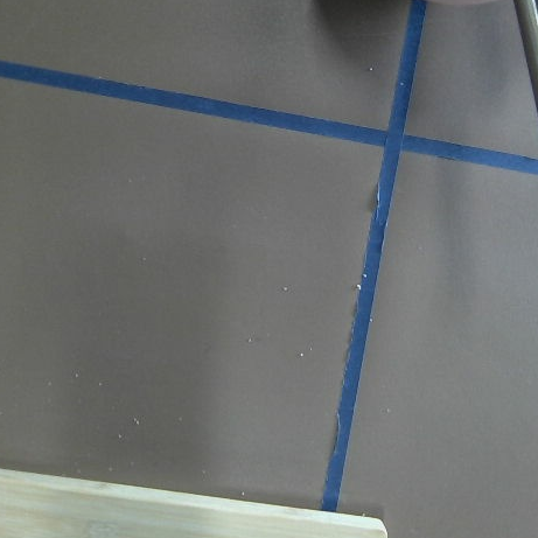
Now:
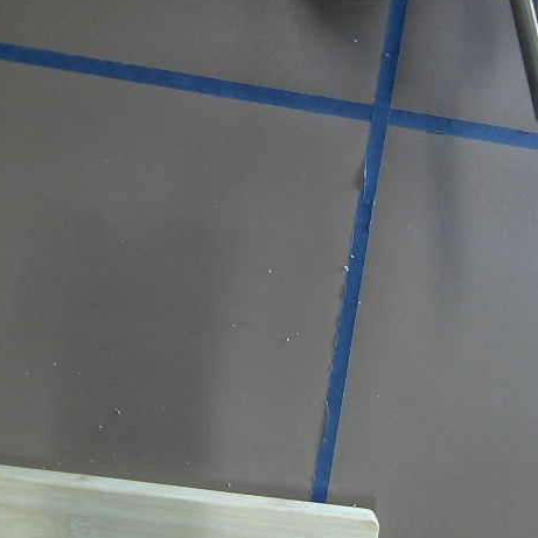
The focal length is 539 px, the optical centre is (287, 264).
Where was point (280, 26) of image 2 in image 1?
[299, 54]
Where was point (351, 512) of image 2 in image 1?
[361, 522]
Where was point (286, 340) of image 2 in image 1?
[300, 355]
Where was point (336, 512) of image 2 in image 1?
[346, 522]
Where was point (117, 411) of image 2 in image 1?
[136, 421]
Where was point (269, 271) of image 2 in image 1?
[284, 288]
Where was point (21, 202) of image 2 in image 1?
[48, 219]
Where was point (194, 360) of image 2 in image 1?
[211, 373]
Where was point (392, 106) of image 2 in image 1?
[405, 133]
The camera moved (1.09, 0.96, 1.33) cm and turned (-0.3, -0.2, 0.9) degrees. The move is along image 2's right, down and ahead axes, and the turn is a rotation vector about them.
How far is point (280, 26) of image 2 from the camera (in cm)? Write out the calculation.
In image 1: (299, 54)
Lens distortion: small
Corrected for the turn = (299, 54) rotated by (0.3, 0.2, -0.9) degrees = (298, 51)
Shift in y = 51 − 26 = 25 px
Pixels from centre = 51 − 264 = -213 px
Depth = (focal length × move down − pixels from centre × move ahead) / shift = (539 × 0.96 − (-213) × 1.33) / 25 = (517.44 − (-283.29)) / 25 = 800.73 / 25 = 32.0 cm
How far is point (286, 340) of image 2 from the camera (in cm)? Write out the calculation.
In image 1: (300, 355)
Lens distortion: small
Corrected for the turn = (300, 355) rotated by (0.3, 0.2, -0.9) degrees = (303, 352)
Shift in x = 303 − 286 = 17 px
Pixels from centre = 303 − 287 = 16 px
Depth = (focal length × move right − pixels from centre × move ahead) / shift = (539 × 1.09 − 16 × 1.33) / 17 = (587.51 − 21.28) / 17 = 566.23 / 17 = 33.3 cm
